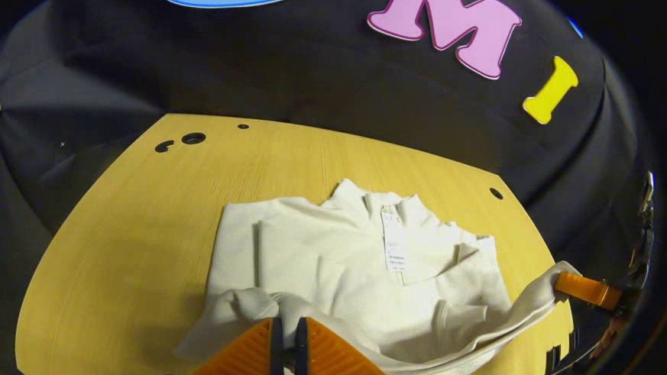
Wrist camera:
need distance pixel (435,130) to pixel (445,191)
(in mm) Approximately 186 millimetres.
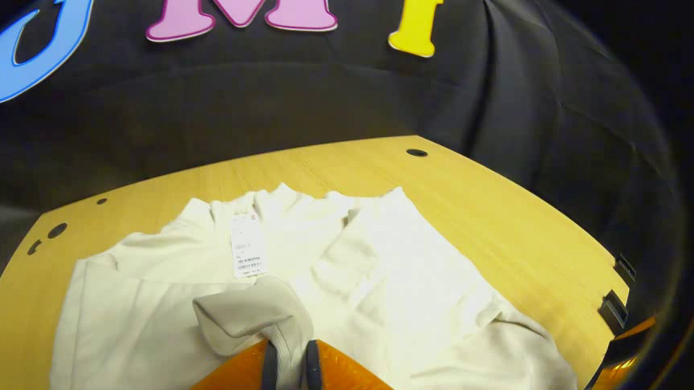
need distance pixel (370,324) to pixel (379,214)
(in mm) Approximately 151 millimetres.
